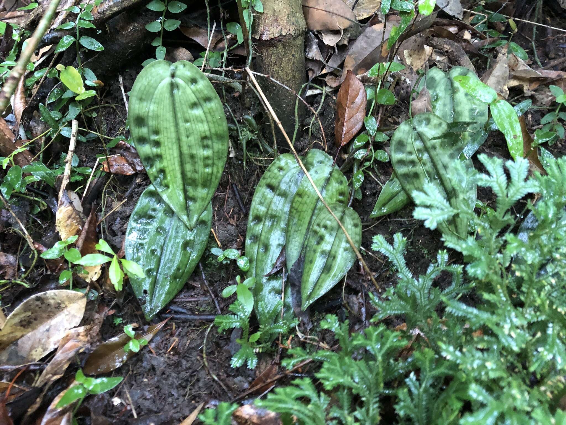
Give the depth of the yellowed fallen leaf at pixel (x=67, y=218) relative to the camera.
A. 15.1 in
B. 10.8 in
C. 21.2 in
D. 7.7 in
A.
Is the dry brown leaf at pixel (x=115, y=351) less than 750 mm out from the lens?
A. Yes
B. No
A.
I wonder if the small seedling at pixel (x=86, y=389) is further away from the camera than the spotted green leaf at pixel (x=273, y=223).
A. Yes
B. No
B.
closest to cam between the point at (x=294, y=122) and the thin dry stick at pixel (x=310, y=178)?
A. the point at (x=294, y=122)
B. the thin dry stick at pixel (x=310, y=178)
B.
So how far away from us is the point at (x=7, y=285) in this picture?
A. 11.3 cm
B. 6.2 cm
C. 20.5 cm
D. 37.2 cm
D.
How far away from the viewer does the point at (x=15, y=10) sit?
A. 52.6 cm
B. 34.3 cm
A.
